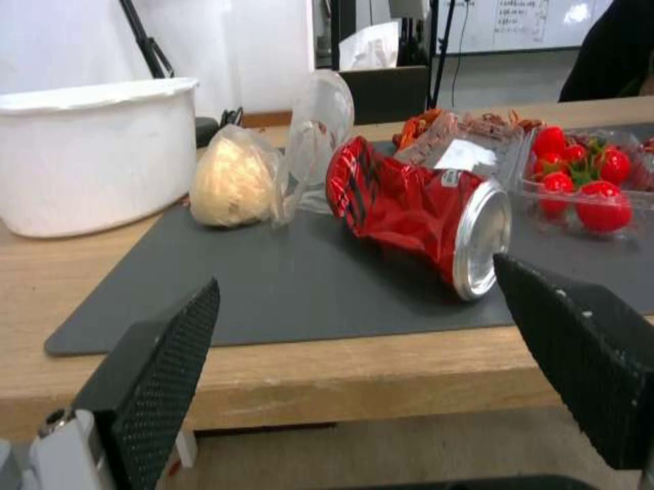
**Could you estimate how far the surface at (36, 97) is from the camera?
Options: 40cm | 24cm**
40cm

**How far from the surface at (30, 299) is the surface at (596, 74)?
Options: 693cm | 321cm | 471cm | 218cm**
218cm

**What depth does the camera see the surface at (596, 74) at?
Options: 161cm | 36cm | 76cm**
161cm

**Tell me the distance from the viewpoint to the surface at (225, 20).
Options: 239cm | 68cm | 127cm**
68cm

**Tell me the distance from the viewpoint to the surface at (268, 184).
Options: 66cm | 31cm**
31cm

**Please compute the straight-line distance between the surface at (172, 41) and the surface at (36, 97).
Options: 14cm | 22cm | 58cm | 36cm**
36cm

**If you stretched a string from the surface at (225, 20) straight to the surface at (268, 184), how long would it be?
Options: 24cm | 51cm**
51cm

